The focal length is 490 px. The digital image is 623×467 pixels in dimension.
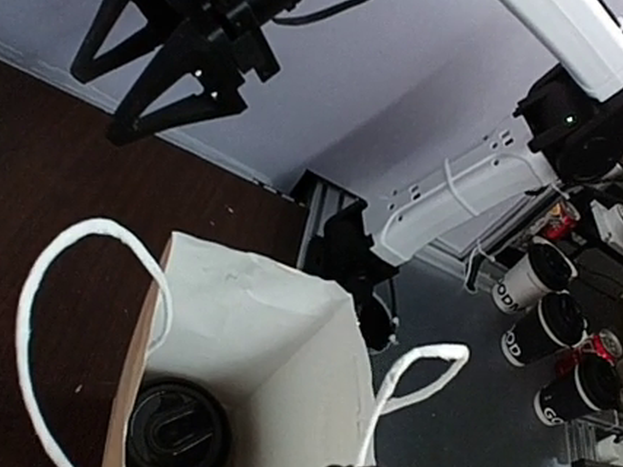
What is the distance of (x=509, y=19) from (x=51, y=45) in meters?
0.647

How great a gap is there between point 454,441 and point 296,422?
361 mm

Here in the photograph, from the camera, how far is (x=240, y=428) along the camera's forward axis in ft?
1.211

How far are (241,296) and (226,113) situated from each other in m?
0.107

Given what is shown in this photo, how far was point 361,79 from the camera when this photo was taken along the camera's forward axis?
62.2 cm

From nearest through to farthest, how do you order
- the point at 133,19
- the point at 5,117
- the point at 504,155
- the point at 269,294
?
the point at 269,294, the point at 504,155, the point at 5,117, the point at 133,19

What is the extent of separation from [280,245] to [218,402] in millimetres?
323

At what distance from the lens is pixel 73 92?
636mm

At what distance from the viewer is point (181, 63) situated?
0.767 ft

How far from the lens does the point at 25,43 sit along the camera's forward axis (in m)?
0.642

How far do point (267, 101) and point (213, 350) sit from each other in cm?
43.1

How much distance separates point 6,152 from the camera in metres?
0.524

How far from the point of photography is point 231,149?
738 mm

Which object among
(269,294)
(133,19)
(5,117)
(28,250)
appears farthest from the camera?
(133,19)

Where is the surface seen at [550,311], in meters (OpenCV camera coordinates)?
(0.349, 0.115, 0.654)

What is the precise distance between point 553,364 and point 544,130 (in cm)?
52.9

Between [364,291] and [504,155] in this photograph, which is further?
[364,291]

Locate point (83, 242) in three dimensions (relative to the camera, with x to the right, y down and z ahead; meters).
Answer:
(-0.255, 0.010, 0.512)

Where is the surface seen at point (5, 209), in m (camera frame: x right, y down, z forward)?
(-0.346, -0.027, 0.483)

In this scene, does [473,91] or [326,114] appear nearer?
[473,91]

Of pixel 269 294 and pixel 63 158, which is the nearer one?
pixel 269 294

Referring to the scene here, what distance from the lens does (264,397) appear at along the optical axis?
348 millimetres

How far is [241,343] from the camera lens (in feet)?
1.052
